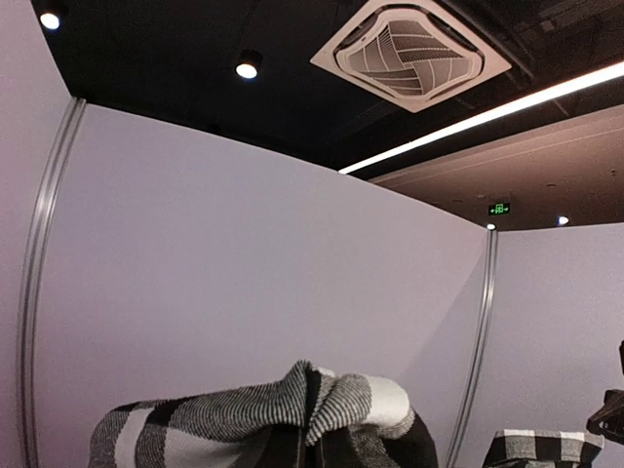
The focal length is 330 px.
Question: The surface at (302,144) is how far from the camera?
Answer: 4616 millimetres

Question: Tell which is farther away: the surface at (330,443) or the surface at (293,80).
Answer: the surface at (293,80)

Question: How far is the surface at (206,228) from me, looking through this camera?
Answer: 620 millimetres

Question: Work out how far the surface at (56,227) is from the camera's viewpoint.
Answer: 489 millimetres

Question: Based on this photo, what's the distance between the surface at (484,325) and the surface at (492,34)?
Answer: 2422 millimetres

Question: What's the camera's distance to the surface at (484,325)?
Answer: 949 millimetres

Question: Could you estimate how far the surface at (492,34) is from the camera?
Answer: 2112 millimetres

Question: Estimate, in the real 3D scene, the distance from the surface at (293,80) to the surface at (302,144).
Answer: 1268 millimetres

